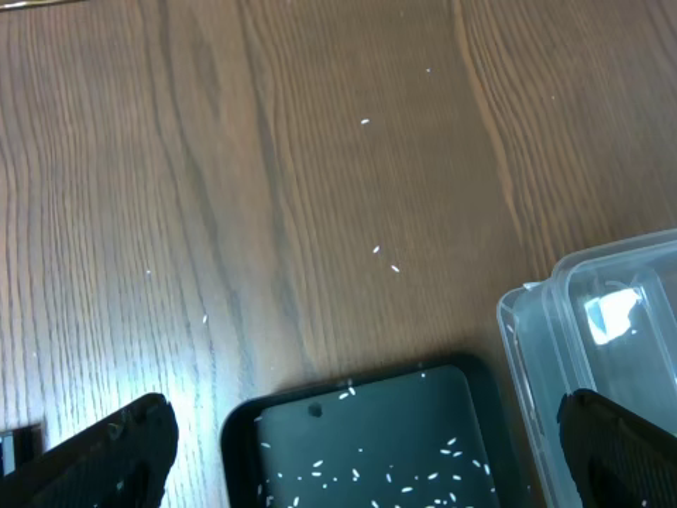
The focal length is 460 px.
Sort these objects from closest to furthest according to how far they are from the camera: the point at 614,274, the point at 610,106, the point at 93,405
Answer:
the point at 614,274, the point at 93,405, the point at 610,106

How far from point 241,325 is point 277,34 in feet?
0.826

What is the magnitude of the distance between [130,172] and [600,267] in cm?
34.3

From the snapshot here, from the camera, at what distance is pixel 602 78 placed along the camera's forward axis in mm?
400

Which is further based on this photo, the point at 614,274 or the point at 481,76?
the point at 481,76

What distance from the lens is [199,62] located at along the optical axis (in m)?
0.395

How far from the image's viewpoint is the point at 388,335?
0.346 metres

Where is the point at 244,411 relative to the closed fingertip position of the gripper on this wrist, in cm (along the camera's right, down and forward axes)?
(-7.1, 7.8, 23.5)

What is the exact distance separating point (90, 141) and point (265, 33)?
172 millimetres

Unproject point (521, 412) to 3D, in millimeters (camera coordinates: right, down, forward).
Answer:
(136, 118, 332)

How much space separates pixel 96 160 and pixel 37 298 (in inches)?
4.50

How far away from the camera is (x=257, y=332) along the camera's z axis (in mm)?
345

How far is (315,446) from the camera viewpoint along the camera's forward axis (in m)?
0.327

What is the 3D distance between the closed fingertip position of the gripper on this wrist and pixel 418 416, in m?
0.257

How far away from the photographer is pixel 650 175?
379mm

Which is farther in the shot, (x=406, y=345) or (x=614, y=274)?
(x=406, y=345)

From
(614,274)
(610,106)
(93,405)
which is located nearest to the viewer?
(614,274)

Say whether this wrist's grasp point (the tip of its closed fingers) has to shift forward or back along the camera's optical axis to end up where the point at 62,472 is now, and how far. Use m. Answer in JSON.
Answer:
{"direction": "back", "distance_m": 0.029}

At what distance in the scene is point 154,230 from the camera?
0.361 m

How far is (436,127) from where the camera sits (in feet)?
1.263

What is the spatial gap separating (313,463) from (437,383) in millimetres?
106

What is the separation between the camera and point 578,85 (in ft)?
1.303

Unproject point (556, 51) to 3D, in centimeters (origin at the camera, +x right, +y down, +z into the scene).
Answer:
(19.9, -18.5, 40.5)

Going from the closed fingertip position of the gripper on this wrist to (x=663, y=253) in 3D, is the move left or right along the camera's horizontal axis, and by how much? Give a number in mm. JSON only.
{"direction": "right", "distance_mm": 184}

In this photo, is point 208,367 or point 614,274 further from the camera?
point 208,367

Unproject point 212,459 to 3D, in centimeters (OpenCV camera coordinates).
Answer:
(-8.8, 14.4, 32.5)

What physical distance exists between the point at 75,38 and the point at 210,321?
0.885 feet
